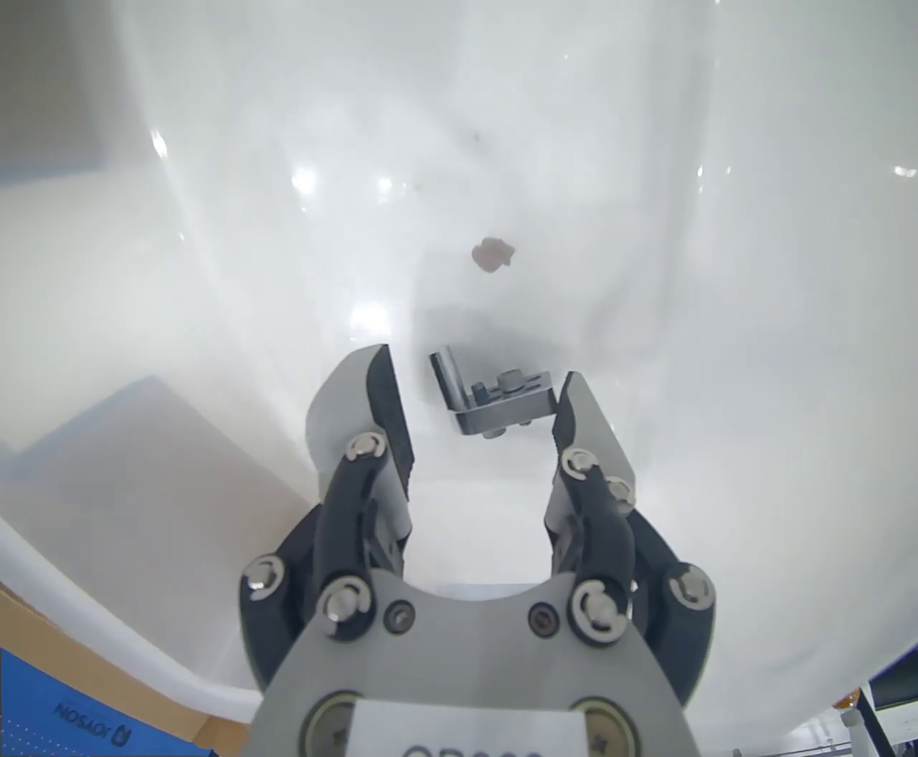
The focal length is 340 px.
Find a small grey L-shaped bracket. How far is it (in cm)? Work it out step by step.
Pixel: (495, 403)
Opposite edges: (439, 386), (551, 414)
Size in the image = sqrt((551 - 439)**2 + (414 - 386)**2) = 115 px
Real size ~ 4.1 cm
Distance = focal length * real size / size in the image = 340 * 4.1 / 115 = 12.1 cm
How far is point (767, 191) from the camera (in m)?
0.095
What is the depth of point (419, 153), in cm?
9.8
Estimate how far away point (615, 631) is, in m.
0.055
